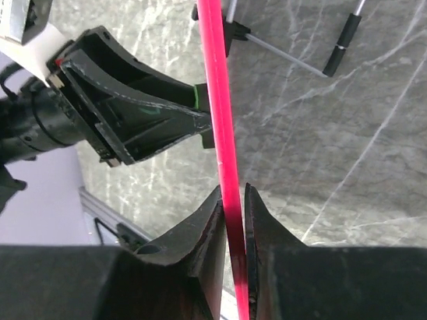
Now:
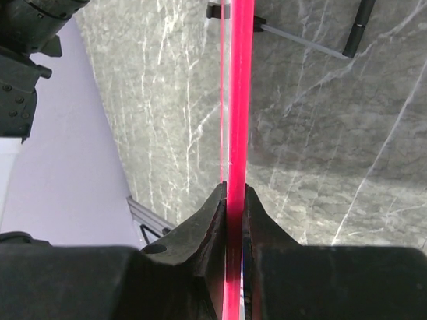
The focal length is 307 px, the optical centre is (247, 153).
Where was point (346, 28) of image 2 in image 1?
[331, 49]
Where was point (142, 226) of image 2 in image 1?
[96, 219]
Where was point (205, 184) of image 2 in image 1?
[170, 182]
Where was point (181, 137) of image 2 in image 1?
hidden
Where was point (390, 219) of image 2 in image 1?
[353, 232]
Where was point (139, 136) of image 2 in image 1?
hidden
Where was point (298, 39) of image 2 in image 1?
[283, 53]
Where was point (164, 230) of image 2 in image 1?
[119, 225]
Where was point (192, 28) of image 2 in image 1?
[175, 24]
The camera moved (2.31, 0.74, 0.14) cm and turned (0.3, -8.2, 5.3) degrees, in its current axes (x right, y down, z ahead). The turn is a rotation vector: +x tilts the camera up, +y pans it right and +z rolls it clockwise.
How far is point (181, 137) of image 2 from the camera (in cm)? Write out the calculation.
Match in image 1: hidden, so can't triangulate
Estimated depth ~ 53.5 cm
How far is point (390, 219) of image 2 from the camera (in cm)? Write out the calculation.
Match in image 1: (353, 232)
Lens distortion: small
With the camera's turn undone = (353, 232) rotated by (-0.3, 8.2, -5.3) degrees = (413, 226)
Shift in x = 413 - 390 = 23 px
Pixels from centre = 413 - 247 = 166 px
Depth = (focal length * move right - pixels from centre * move ahead) / shift = (307 * 2.31 - 166 * 0.14) / 23 = (709.17 - 23.24) / 23 = 685.93 / 23 = 29.8 cm
